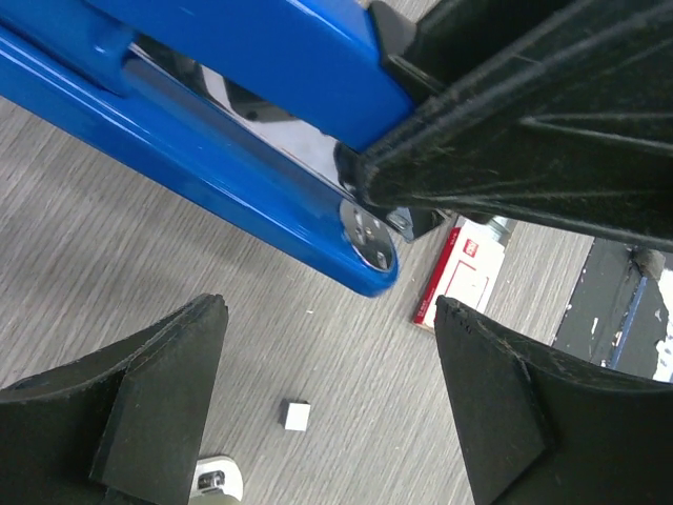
the stapler @ (242, 168) depth from viewpoint:
101 mm
farther from camera (the surface at (487, 473) vs the surface at (301, 355)):
the surface at (301, 355)
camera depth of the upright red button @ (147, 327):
not in this picture
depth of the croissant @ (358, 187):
not in the image
the surface at (168, 409) distance to camera:
98 mm
